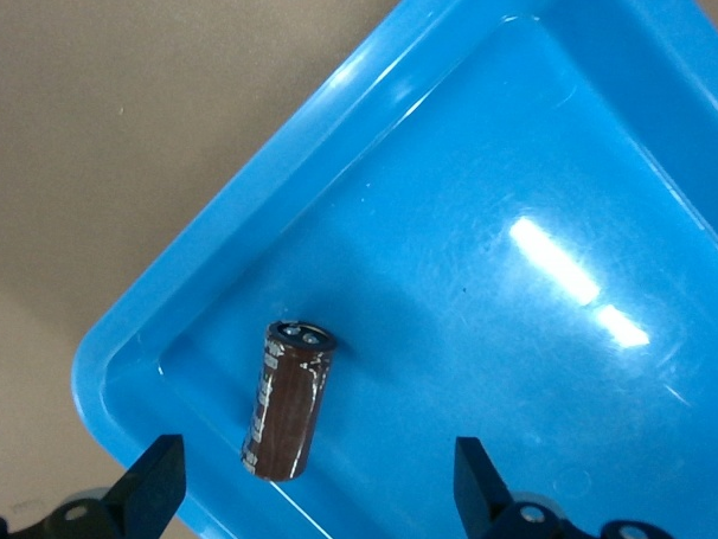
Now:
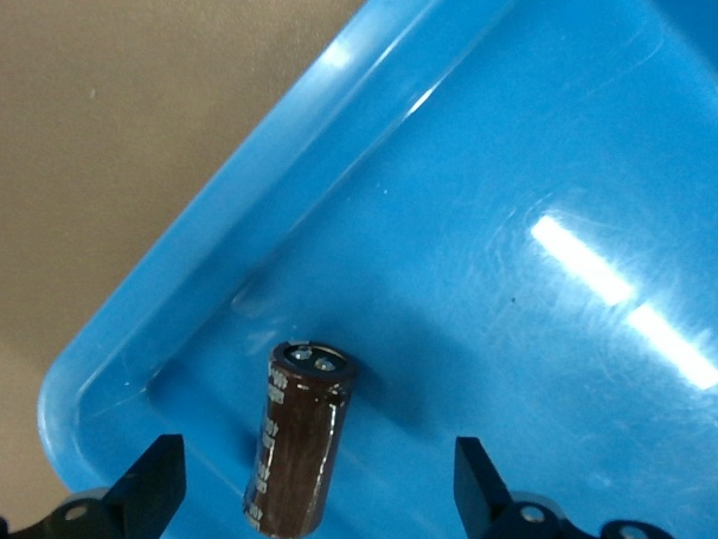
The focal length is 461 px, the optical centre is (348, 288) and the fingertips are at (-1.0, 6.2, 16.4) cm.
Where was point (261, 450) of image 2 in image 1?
[257, 407]
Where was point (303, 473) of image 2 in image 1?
[292, 426]
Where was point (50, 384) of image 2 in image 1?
[81, 352]
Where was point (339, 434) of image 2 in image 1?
[322, 394]
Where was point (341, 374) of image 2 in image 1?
[324, 346]
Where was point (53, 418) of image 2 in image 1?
[83, 380]
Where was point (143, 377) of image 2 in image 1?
[158, 348]
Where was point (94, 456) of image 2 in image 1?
[117, 412]
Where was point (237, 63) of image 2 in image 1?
[244, 91]
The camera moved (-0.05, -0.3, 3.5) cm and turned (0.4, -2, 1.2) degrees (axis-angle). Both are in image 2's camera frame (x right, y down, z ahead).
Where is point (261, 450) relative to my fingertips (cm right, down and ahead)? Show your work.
In image 1: (257, 407)
Lens distortion: small
With the camera's turn undone = (257, 407) rotated by (-0.4, 2, -1.2) degrees = (276, 411)
Disparity in y = 411 − 450 = -39 px
Pixels from centre = 411 − 288 = 123 px
Depth = (focal length × move down − pixels from centre × move ahead) / disparity = (461 × (-0.3) − 123 × 3.5) / (-39) = (-138.3 − 430.5) / (-39) = -568.8 / (-39) = 14.6 cm
Right of the camera = (x − centre x) × depth / focal length = (261 − 348) × 14.6 / 461 = -2.8 cm
Down from the camera = (y − centre y) × depth / focal length = (450 − 288) × 14.6 / 461 = 5.1 cm
From the fingertips = (right, down, depth) − fingertips = (-2.8, 5.1, 14.6) − (-1.0, 6.2, 16.4) = (-1.8, -1.1, -1.8) cm
Between the fingers? maybe
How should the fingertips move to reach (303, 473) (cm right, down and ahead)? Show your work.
In image 1: (292, 426)
Lens distortion: small
With the camera's turn undone = (292, 426) rotated by (-0.4, 2, -1.2) degrees = (311, 430)
Disparity in y = 430 − 473 = -43 px
Pixels from centre = 430 − 288 = 142 px
Depth = (focal length × move down − pixels from centre × move ahead) / disparity = (461 × (-0.3) − 142 × 3.5) / (-43) = (-138.3 − 497) / (-43) = -635.3 / (-43) = 14.8 cm
Right of the camera = (x − centre x) × depth / focal length = (303 − 348) × 14.8 / 461 = -1.4 cm
Down from the camera = (y − centre y) × depth / focal length = (473 − 288) × 14.8 / 461 = 5.9 cm
From the fingertips = (right, down, depth) − fingertips = (-1.4, 5.9, 14.8) − (-1.0, 6.2, 16.4) = (-0.4, -0.3, -1.6) cm
Between the fingers? yes
